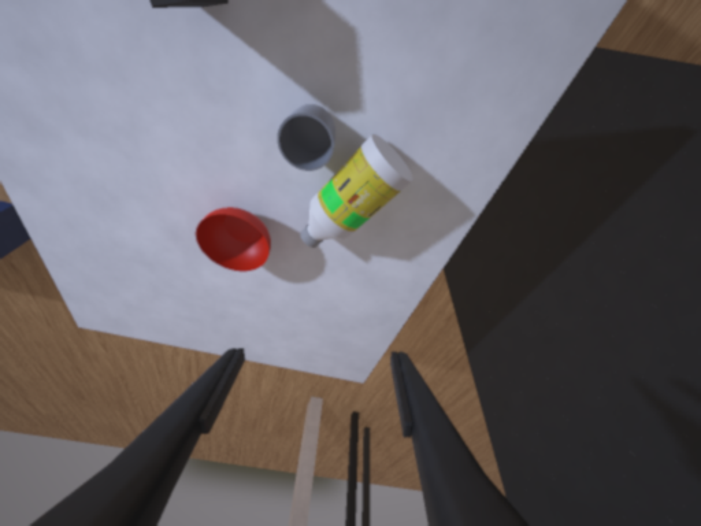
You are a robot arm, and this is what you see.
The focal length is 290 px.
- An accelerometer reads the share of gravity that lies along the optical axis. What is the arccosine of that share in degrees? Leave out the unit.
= 41
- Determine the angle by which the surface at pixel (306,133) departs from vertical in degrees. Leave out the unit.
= 90
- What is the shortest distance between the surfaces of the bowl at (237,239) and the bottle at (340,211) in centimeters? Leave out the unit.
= 4
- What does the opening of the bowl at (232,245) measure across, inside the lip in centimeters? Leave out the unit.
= 10
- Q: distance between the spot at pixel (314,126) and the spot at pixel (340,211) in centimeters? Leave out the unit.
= 10
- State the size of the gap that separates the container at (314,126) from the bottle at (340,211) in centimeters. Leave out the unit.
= 2
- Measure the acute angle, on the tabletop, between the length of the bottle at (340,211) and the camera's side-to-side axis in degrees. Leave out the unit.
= 48
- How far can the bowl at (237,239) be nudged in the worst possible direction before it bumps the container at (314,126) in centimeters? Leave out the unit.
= 10
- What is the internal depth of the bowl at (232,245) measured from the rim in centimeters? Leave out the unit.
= 4
